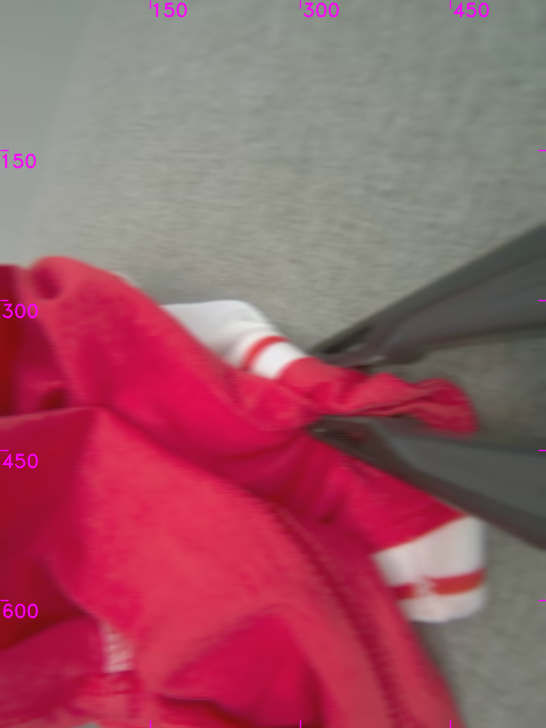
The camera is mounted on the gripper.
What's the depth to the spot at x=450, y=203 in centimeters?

8.3 centimeters.

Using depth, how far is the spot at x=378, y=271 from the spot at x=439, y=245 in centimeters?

1.4 centimeters.

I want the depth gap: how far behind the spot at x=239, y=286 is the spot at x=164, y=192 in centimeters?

2.5 centimeters.

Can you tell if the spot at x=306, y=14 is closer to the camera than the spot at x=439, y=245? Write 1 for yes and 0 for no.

0

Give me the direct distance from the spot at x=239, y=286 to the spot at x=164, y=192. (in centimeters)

5.4 centimeters.

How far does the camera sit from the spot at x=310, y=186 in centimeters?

10.3 centimeters.

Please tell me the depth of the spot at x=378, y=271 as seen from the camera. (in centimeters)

9.0 centimeters.

